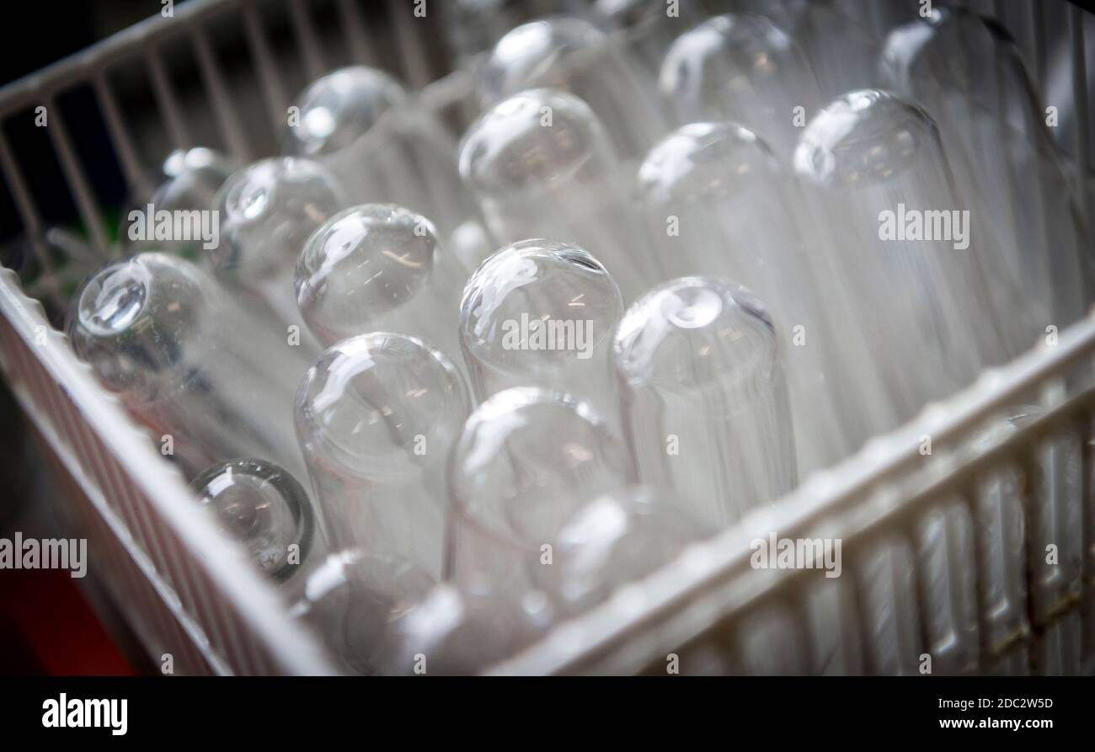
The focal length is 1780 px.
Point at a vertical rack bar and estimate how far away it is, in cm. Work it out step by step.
Position in the image: (76, 176)
Edges: (47, 101), (104, 256)
Size in pixels = √((104 − 47)² + (256 − 101)²) = 165 px
True size ≈ 3.3 cm
Depth = focal length × true size / size in pixels = 1780 × 3.3 / 165 = 35.6 cm
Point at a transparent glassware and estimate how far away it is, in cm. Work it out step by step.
Position in the image: (762, 254)
Edges: (680, 130), (857, 445)
Size in pixels = √((857 − 680)² + (445 − 130)²) = 361 px
True size ≈ 6.4 cm
Depth = focal length × true size / size in pixels = 1780 × 6.4 / 361 = 31.6 cm
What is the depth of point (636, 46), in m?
0.377
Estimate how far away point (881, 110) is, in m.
0.295
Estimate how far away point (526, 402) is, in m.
0.262
